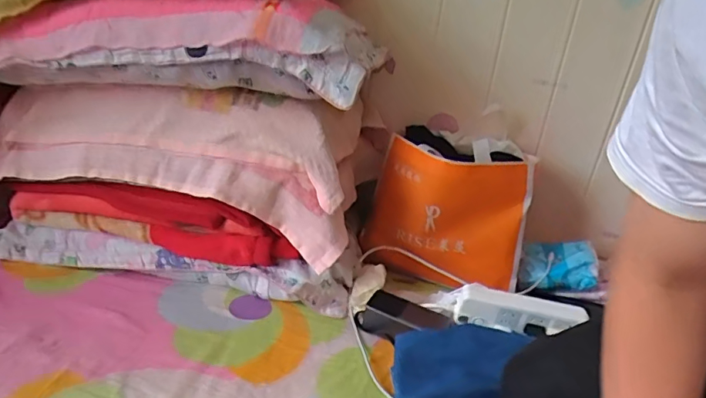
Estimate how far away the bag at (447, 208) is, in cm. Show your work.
Edge pixels: (373, 196), (524, 228)
Actual span ≈ 26.9 cm
Span in the image = √((524 - 373)² + (228 - 196)²) = 154 px
Focal length ≈ 500 px
Distance = focal length · actual span / span in the image = 500 · 26.9 / 154 = 87.3 cm
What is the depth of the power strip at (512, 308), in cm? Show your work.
Edge pixels: (455, 298), (587, 320)
Actual span ≈ 19.9 cm
Span in the image = √((587 - 455)² + (320 - 298)²) = 134 px
Distance = focal length · actual span / span in the image = 500 · 19.9 / 134 = 74.3 cm
